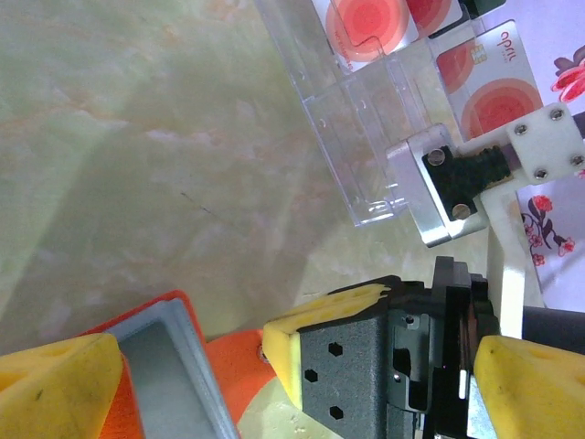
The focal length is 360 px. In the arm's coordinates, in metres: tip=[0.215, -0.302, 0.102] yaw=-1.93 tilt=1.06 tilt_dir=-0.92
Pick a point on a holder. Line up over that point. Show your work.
Holder: pixel (229, 375)
Spot straight below the gripper: (165, 332)
Error right in the image ≈ 0.038 m
Error up in the image ≈ -0.019 m
Image right, in the arm's axes = (cos(yaw), sin(yaw)) = (cos(-1.93), sin(-1.93)) = (-0.352, -0.936)
Image up, in the arm's axes = (-sin(yaw), cos(yaw)) = (0.936, -0.352)
Move = error right · image right + error up · image up = 0.038 · (-0.352, -0.936) + (-0.019) · (0.936, -0.352) = (-0.031, -0.029) m
Goal = tip + move = (0.215, -0.302) + (-0.031, -0.029) = (0.184, -0.331) m
Distance to move = √((-0.031)² + (-0.029)²) = 0.042 m
Lined up before the move (within 0.02 m)? 0.042 ≥ 0.02, so no
